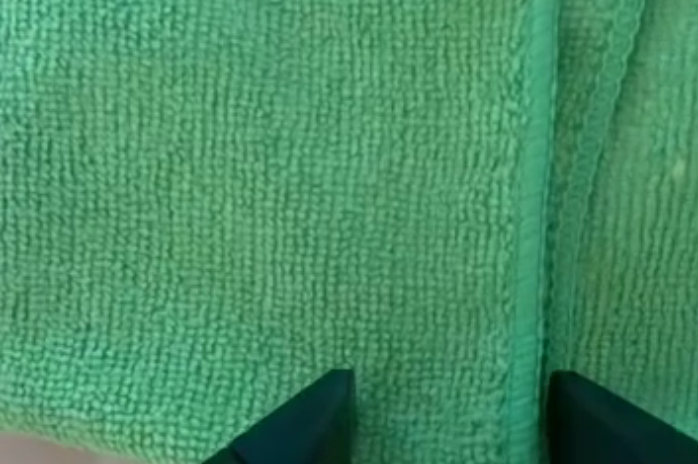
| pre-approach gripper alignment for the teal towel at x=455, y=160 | left: 0.0 in, up: 1.5 in |
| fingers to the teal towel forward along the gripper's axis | 0.5 in |
